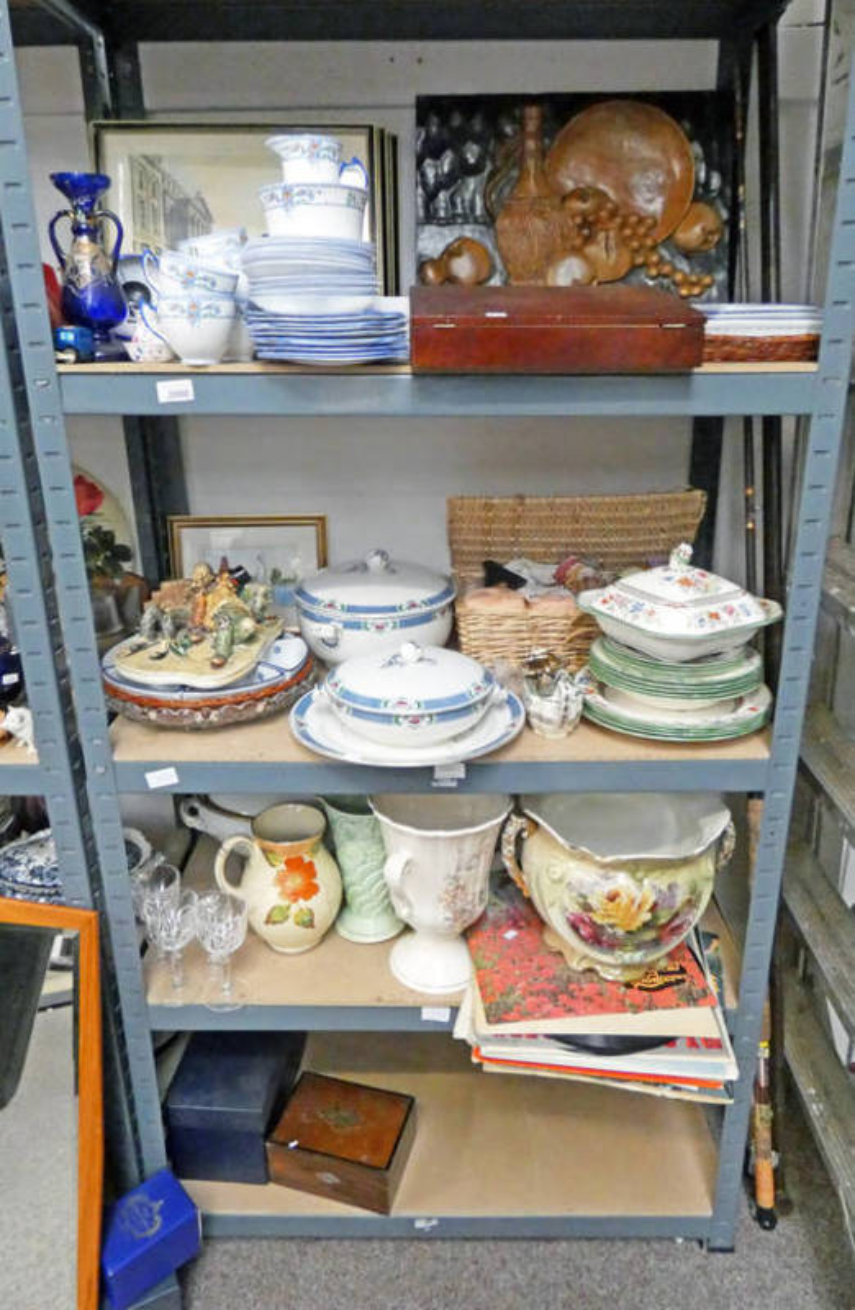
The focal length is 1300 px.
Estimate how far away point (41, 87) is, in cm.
197.6
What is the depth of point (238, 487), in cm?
217.3
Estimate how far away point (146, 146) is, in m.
1.91
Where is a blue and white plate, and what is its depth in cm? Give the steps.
Pixel: (377, 755)
Opposite edges: (294, 734), (516, 736)
Span in the image = sqrt((516 - 294)^2 + (736 - 734)^2) = 222 px
Physical span: about 29.9 cm
Distance from the camera = focal length * physical span / span in the image = 1300 * 29.9 / 222 = 175.1 cm
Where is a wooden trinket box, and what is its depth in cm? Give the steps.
Pixel: (551, 329)
Opposite edges: (413, 326), (701, 333)
Span in the image = sqrt((701 - 413)^2 + (333 - 326)^2) = 288 px
Physical span: about 34.1 cm
Distance from the camera = focal length * physical span / span in the image = 1300 * 34.1 / 288 = 153.9 cm
